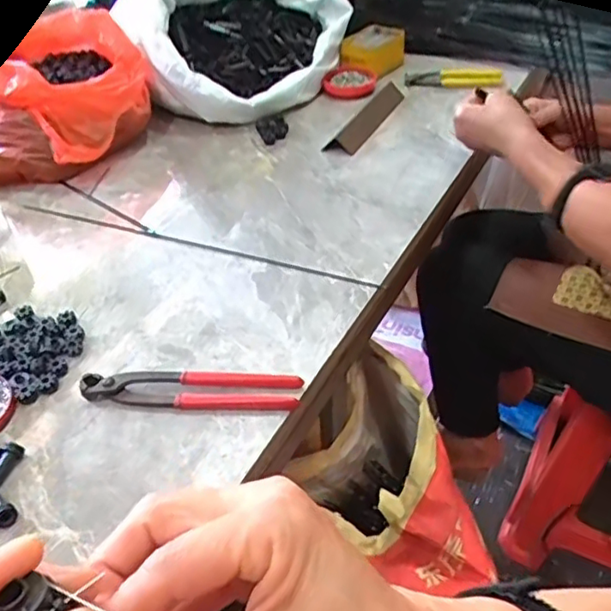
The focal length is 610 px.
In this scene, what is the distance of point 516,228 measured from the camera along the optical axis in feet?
3.165

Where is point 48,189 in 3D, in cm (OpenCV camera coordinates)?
(-36.3, -16.4, 85.7)

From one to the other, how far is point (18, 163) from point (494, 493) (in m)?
1.082

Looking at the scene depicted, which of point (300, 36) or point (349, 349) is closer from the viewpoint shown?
point (349, 349)

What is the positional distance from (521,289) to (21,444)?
67.9 centimetres

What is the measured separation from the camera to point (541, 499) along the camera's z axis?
1.116 meters

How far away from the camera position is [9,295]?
682mm

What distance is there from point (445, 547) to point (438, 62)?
808 millimetres

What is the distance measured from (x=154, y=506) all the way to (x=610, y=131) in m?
0.866

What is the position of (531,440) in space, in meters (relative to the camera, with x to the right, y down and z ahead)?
(0.516, 0.309, 1.385)

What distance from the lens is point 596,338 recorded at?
32.13 inches

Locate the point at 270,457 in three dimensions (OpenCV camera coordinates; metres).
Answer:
(-0.030, 0.132, 0.526)

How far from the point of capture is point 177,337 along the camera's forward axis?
0.619m

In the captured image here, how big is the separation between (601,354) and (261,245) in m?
0.474

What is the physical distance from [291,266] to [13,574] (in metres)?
0.529

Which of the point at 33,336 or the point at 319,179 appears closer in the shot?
the point at 33,336

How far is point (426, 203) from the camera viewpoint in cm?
76.8

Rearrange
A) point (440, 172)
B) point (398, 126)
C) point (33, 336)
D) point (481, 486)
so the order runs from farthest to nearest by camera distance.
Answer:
1. point (481, 486)
2. point (398, 126)
3. point (440, 172)
4. point (33, 336)

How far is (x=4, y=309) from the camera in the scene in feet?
2.166

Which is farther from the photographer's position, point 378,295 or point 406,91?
point 406,91

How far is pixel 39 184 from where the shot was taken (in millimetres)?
864

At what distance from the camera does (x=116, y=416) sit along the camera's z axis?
54.4 cm

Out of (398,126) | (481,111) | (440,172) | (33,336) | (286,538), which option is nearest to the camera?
(286,538)
